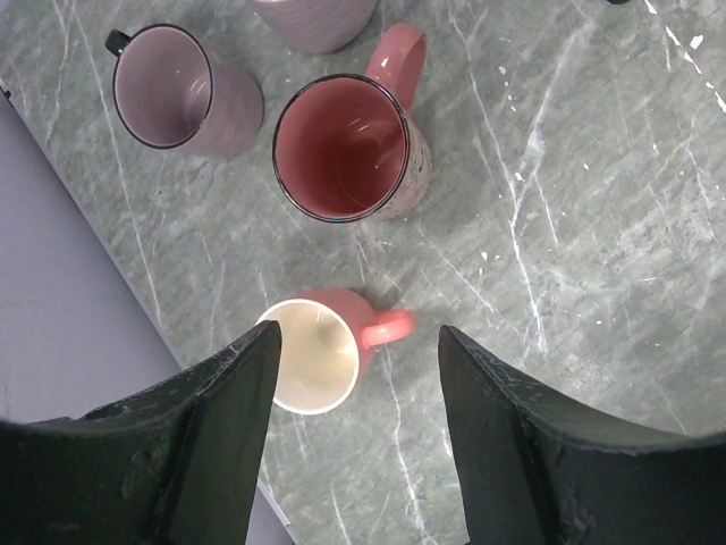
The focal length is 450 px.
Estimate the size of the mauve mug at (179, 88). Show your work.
Real size ≈ 11.3 cm
Edges: (114, 83), (260, 96)
Size in pixels = √((260 - 114)² + (96 - 83)²) = 147 px
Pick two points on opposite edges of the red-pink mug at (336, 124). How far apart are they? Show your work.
Real size ≈ 8.4 cm
Edges: (275, 128), (411, 121)
Size in pixels = √((411 - 275)² + (128 - 121)²) = 136 px
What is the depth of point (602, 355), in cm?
34.9
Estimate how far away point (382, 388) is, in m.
0.40
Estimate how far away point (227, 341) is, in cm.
44.1
